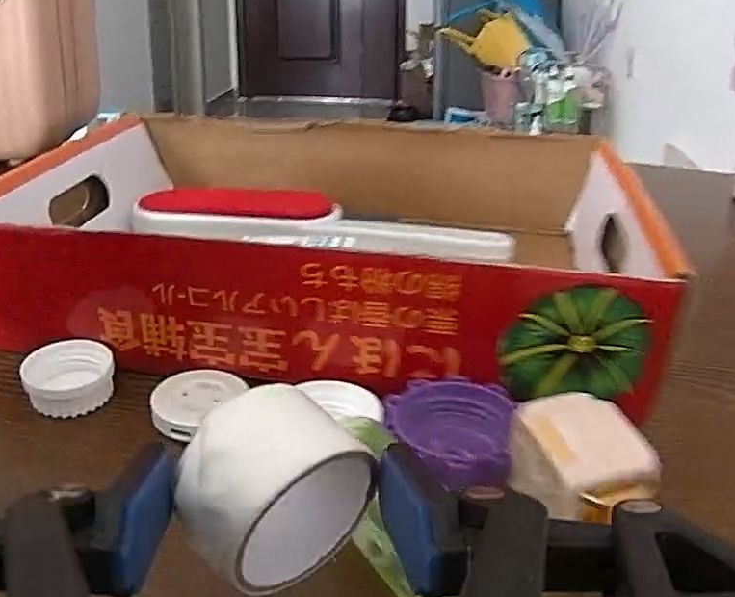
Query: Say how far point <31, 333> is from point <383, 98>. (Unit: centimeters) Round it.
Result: Approximately 473 centimetres.
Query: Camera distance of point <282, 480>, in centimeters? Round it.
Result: Approximately 12 centimetres.
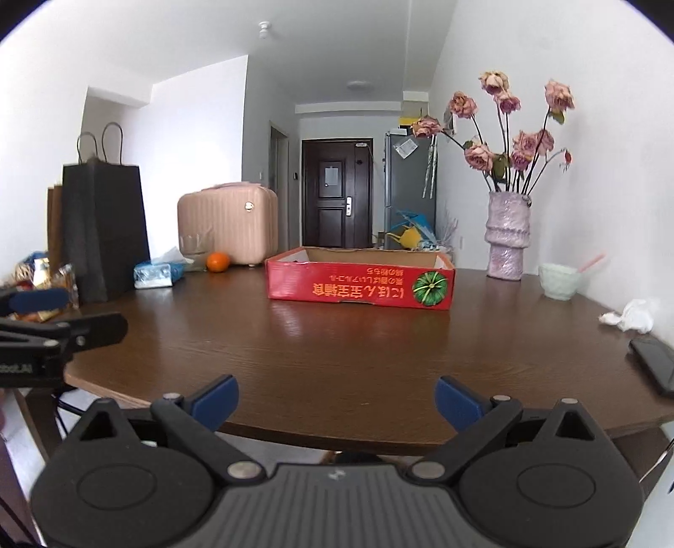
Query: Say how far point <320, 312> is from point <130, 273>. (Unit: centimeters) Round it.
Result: Approximately 51 centimetres.
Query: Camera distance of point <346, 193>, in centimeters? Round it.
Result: Approximately 493 centimetres.
